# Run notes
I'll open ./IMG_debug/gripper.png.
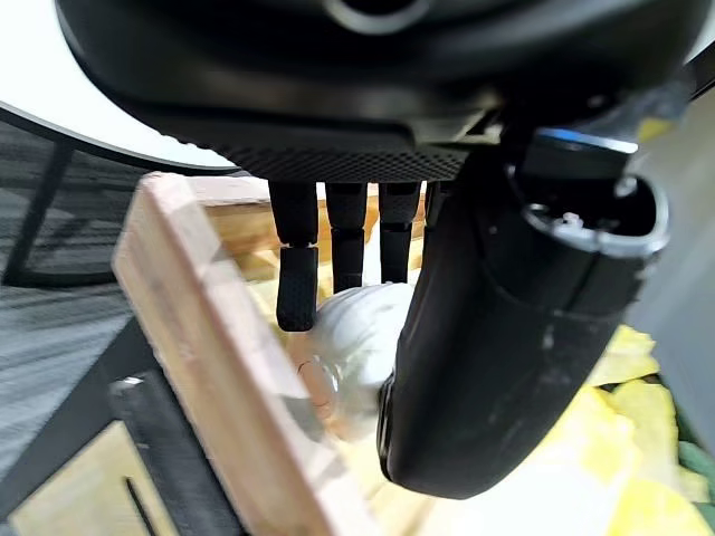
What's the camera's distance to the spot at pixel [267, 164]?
Approx. 76 mm.
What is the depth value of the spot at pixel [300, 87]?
Approx. 48 mm.
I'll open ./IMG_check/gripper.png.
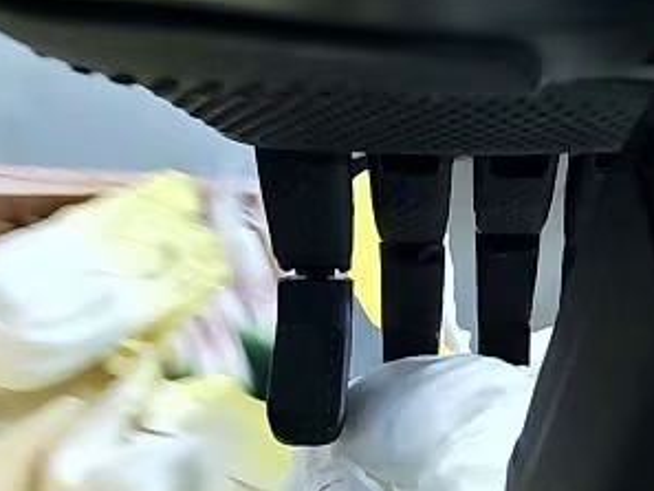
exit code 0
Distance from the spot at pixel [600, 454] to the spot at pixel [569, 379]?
Approx. 8 mm.
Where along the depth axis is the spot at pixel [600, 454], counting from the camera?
Approx. 56 mm.
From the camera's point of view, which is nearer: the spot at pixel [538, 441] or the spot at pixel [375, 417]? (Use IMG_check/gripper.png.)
The spot at pixel [538, 441].
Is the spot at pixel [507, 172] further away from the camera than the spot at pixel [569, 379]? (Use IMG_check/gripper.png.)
Yes.
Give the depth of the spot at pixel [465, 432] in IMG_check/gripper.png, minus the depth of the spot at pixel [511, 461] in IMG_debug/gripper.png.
65 mm.
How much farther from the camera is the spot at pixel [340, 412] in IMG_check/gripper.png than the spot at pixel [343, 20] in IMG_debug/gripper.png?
109 mm.
